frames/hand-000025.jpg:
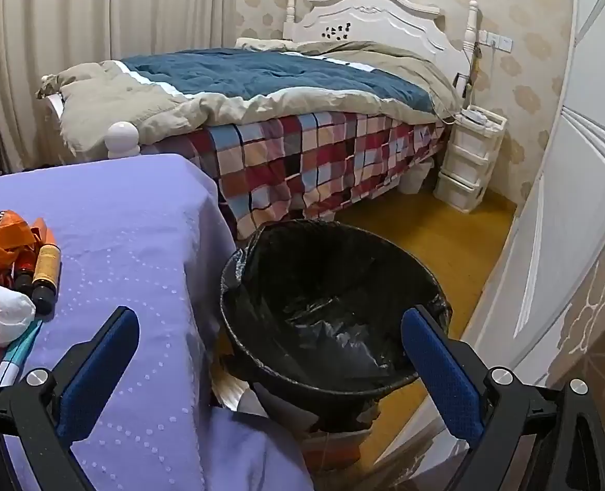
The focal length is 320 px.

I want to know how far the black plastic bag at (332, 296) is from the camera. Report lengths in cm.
49.5 cm

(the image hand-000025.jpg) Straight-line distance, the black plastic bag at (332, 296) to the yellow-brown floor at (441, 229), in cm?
128.0 cm

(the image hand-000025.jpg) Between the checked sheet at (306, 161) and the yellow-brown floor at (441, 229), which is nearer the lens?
the checked sheet

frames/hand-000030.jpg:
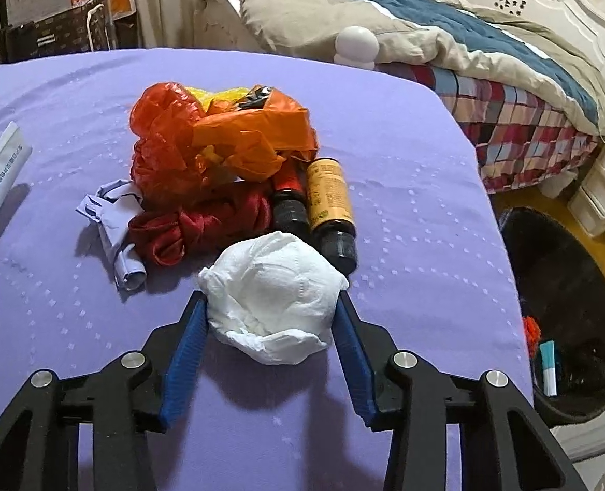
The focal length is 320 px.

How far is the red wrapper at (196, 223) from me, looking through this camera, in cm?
14.2 cm

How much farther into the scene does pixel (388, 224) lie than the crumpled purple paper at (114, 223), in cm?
4.9 cm

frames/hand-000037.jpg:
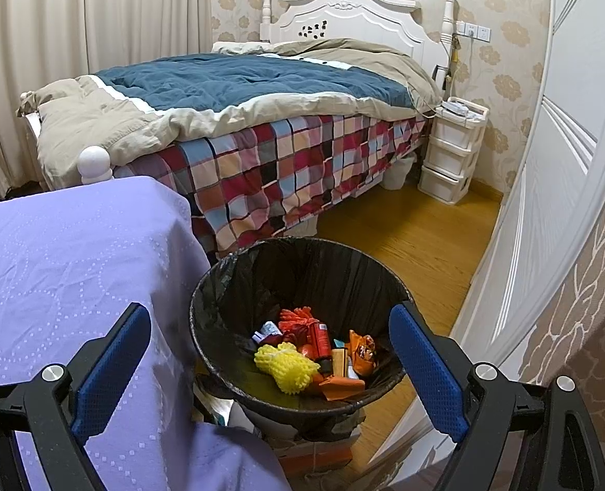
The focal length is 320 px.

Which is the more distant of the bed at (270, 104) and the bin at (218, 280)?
the bed

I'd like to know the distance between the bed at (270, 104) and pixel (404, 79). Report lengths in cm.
104.0 cm

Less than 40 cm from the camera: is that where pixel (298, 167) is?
nope

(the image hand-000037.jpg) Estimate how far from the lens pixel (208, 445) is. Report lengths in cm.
29.2 cm

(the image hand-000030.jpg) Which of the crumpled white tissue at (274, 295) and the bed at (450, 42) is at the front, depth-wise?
the crumpled white tissue

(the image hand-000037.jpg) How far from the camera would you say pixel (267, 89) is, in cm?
77.0 cm

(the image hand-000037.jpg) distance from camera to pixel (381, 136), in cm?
129.3 cm

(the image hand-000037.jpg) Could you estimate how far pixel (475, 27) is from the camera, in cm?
139.2 cm

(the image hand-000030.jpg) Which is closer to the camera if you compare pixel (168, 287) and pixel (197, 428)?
pixel (197, 428)

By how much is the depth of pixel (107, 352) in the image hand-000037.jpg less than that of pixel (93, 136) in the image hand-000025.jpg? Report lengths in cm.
40.7 cm

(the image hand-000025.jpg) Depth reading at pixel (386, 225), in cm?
152.2 cm

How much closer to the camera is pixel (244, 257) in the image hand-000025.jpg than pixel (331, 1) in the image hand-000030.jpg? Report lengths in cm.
17.9 cm

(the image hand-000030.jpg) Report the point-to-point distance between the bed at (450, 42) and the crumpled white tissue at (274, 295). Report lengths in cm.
57.4 cm

